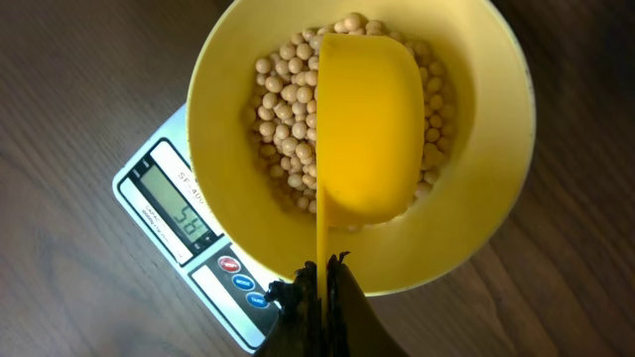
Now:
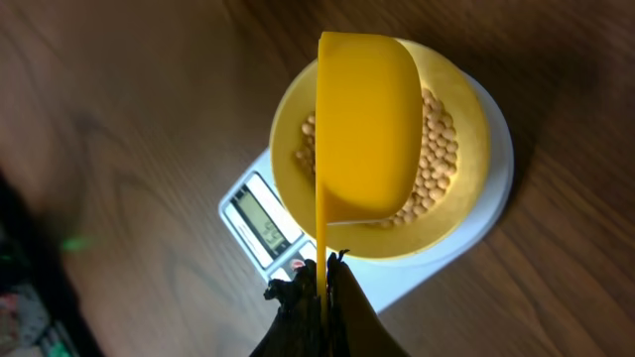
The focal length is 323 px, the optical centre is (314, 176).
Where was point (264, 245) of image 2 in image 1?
[180, 236]
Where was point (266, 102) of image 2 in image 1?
[177, 34]
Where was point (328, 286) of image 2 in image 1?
on the gripper
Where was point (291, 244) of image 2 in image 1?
[218, 237]
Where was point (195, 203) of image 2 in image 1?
[77, 174]
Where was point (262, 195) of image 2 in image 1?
[174, 171]
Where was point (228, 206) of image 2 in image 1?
[126, 184]
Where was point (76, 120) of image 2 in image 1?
out of view
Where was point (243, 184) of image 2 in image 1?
[147, 155]
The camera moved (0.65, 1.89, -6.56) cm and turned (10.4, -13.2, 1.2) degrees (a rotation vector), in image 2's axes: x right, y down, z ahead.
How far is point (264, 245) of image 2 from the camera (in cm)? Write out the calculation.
Match in image 1: (180, 236)
Lens distortion: small
Without the rotation = (180, 236) rotated by (-10.4, 13.2, -1.2) degrees = (258, 296)
Disparity in y = 296 - 245 = 51 px
Pixels from centre = 296 - 176 = 120 px
Depth = (focal length * move down - pixels from centre * move ahead) / disparity = (323 * 1.89 - 120 * (-6.56)) / 51 = (610.47 - (-787.2)) / 51 = 1397.67 / 51 = 27.4 cm
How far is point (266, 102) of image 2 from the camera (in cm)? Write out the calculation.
Match in image 1: (177, 34)
Lens distortion: small
Without the rotation = (177, 34) rotated by (-10.4, 13.2, -1.2) degrees = (262, 108)
Disparity in y = 108 - 102 = 6 px, too small to triangulate
Estimated depth ≈ 28.9 cm
